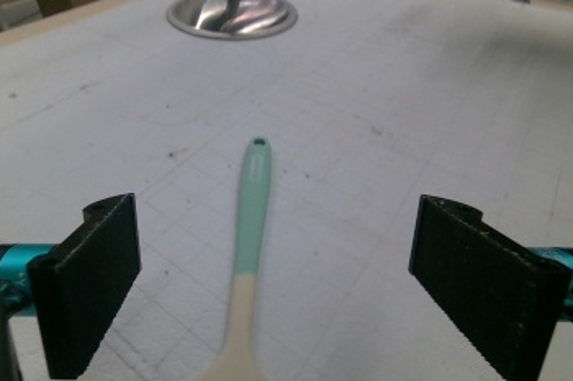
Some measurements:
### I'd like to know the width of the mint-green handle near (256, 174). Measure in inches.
0.6 in

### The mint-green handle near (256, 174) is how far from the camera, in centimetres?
21.5 cm

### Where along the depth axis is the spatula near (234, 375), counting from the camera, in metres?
0.142 m

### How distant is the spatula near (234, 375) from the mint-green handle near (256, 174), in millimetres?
113 mm

